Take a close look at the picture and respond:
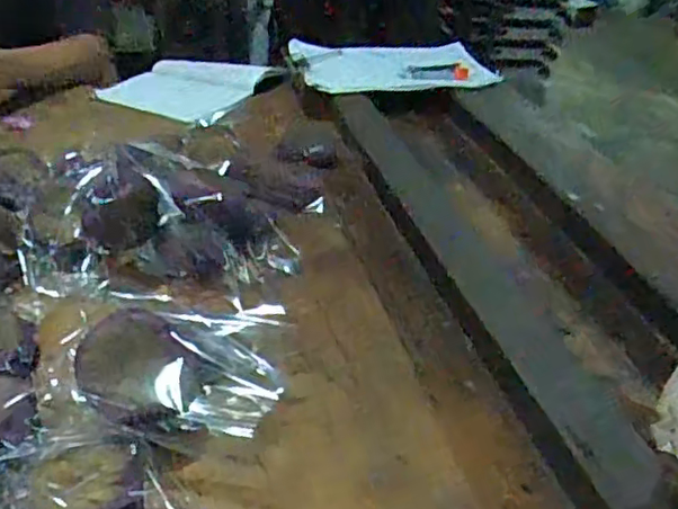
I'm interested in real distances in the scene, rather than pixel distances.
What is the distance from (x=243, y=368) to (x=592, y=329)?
0.330m

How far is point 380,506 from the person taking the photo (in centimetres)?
48.7

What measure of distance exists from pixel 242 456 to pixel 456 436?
6.38 inches

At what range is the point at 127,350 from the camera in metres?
0.535

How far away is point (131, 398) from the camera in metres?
0.521

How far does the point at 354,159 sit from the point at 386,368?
0.382 m

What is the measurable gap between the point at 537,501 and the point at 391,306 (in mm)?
246

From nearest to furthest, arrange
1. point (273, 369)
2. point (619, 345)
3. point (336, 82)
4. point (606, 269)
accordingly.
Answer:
1. point (273, 369)
2. point (619, 345)
3. point (606, 269)
4. point (336, 82)

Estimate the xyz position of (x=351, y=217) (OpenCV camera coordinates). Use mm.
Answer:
(15, -42, 802)

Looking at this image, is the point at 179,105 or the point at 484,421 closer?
the point at 484,421

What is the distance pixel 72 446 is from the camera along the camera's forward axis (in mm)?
494

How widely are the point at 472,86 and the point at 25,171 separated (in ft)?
2.173

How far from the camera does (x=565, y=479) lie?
0.479 metres

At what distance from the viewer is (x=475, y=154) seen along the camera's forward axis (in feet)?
2.973

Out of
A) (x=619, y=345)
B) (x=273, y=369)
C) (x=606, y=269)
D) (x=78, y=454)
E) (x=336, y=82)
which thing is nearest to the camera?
(x=78, y=454)

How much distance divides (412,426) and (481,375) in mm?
77

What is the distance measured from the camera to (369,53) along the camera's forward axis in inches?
46.86

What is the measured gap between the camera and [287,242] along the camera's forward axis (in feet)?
2.500

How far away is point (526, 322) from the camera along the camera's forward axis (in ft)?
2.088

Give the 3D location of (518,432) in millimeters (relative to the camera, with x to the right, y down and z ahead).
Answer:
(134, 133, 517)

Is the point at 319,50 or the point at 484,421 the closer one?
the point at 484,421

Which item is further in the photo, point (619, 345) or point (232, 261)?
point (232, 261)

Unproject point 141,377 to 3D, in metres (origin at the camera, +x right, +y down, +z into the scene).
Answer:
(-0.151, 0.094, 0.529)
